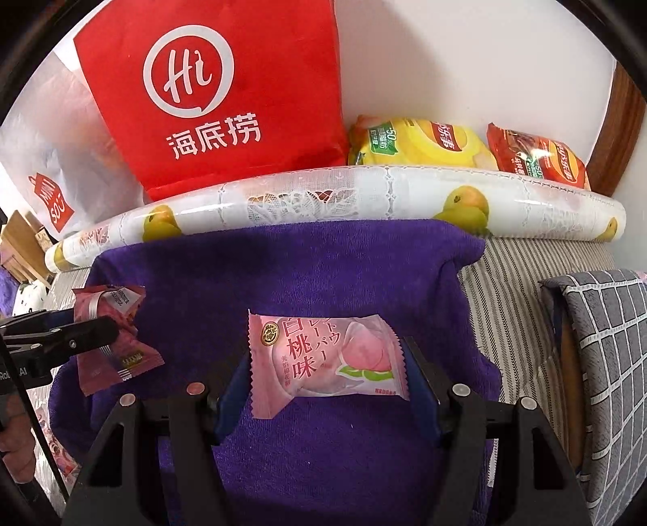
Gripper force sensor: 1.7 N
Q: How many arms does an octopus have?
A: An octopus has eight arms.
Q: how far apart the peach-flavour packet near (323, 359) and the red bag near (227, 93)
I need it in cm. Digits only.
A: 19.0
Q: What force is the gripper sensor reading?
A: 1.7 N
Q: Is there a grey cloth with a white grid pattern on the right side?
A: Yes, there is
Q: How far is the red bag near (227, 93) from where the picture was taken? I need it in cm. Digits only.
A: 13.8
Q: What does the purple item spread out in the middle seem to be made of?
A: It seems to be made of soft, fuzzy fabric, like a towel.
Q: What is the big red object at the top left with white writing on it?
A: A red bag
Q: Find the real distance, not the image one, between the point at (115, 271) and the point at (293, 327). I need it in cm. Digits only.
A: 21.9
